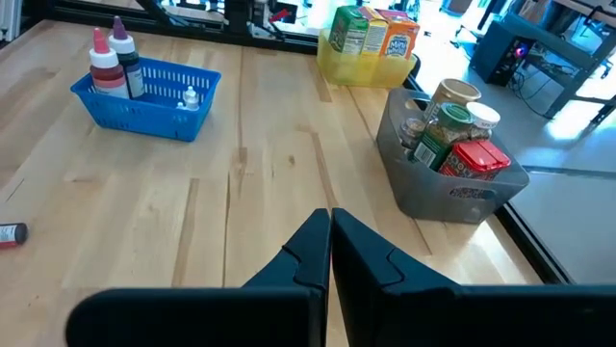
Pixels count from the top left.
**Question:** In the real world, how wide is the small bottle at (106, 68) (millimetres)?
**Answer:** The width across the small bottle at (106, 68) works out to 32 mm.

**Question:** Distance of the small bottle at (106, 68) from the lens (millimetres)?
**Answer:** The estimated depth of the small bottle at (106, 68) from the camera is 358 mm.

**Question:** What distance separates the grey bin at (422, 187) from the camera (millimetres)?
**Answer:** Measured from the camera, the grey bin at (422, 187) is 363 mm away.

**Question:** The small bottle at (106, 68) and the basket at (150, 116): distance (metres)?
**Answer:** In the real scene, the small bottle at (106, 68) and the basket at (150, 116) are separated by 0.069 m, point to point.

